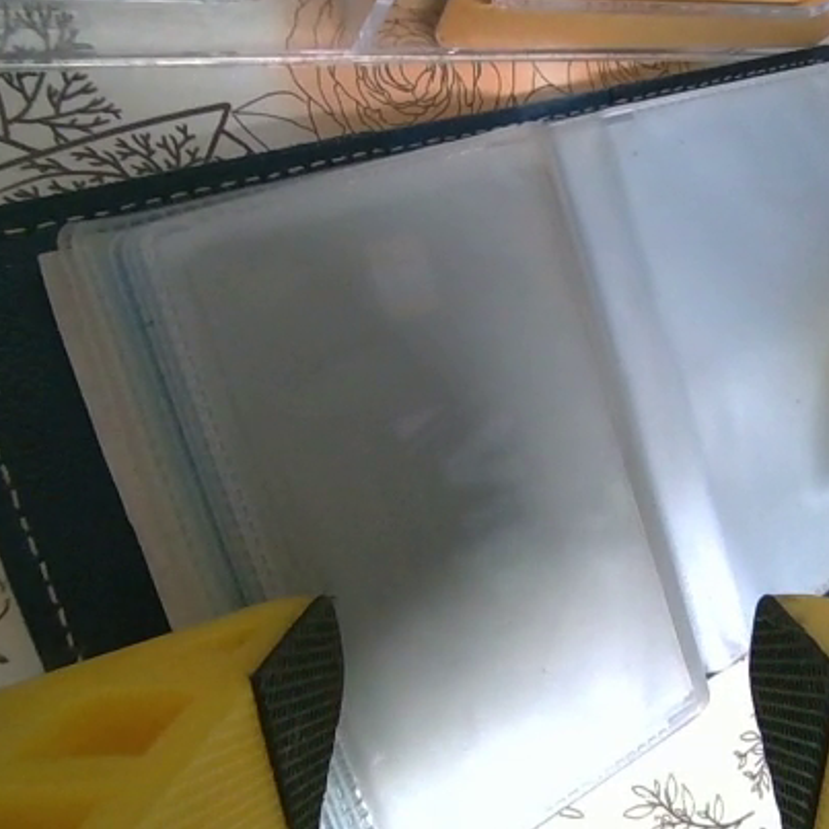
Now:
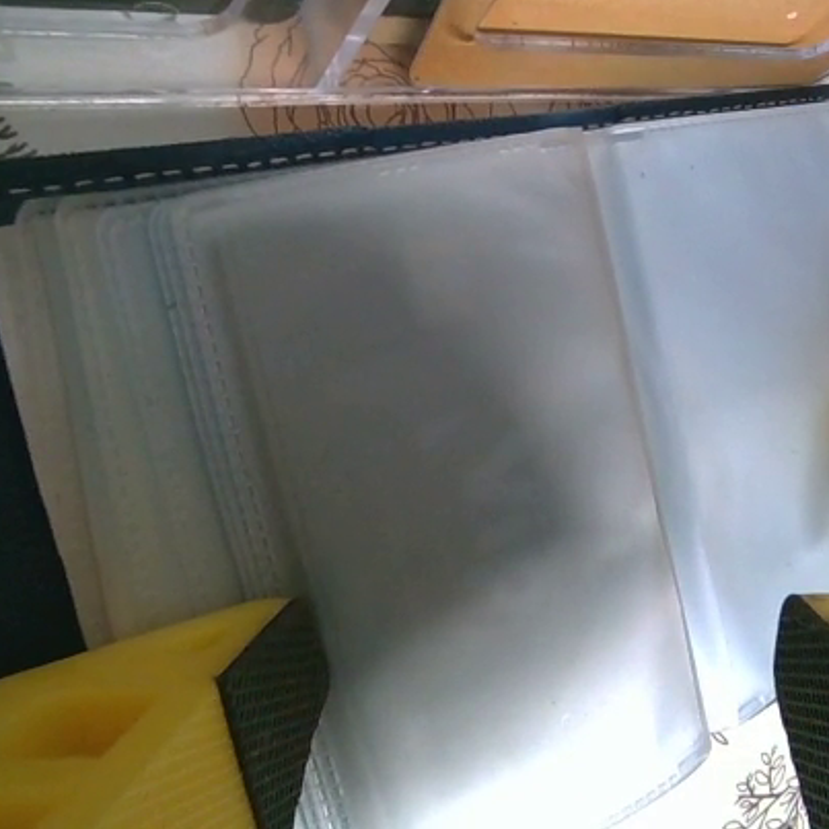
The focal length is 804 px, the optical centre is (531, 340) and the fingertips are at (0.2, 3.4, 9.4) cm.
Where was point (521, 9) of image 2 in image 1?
out of view
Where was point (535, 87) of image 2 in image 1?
[553, 47]
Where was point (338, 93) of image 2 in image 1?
[372, 54]
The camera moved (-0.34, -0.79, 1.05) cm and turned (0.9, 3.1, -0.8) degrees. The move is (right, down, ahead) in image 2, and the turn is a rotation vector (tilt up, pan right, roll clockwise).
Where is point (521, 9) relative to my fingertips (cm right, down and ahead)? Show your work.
Same point in image 1: out of view, so can't triangulate
Depth ≈ 10.2 cm
Right of the camera = (x − centre x) × depth ÷ focal length = (521 − 531) × 10.2 ÷ 804 = -0.1 cm
Down from the camera = (y − centre y) × depth ÷ focal length = (9 − 340) × 10.2 ÷ 804 = -4.2 cm
From the fingertips = (right, down, depth) − fingertips = (-0.1, -4.2, 10.2) − (0.2, 3.4, 9.4) = (-0.3, -7.6, 0.8) cm
Between the fingers? no
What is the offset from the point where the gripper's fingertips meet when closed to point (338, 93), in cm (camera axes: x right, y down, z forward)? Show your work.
Same point in image 1: (372, 54)
Lens distortion: small
With the camera's turn undone = (372, 54) rotated by (-0.9, -3.1, 0.8) degrees = (331, 62)
Parallax in y = 62 − 93 = -31 px
Pixels from centre = 62 − 340 = -278 px
Depth = (focal length × move down − pixels from centre × move ahead) ÷ parallax = (804 × (-0.79) − (-278) × 1.05) ÷ (-31) = (-635.16 − (-291.9)) ÷ (-31) = -343.26 ÷ (-31) = 11.1 cm
Right of the camera = (x − centre x) × depth ÷ focal length = (338 − 531) × 11.1 ÷ 804 = -2.7 cm
Down from the camera = (y − centre y) × depth ÷ focal length = (93 − 340) × 11.1 ÷ 804 = -3.4 cm
From the fingertips = (right, down, depth) − fingertips = (-2.7, -3.4, 11.1) − (0.2, 3.4, 9.4) = (-2.9, -6.8, 1.7) cm
Between the fingers? no
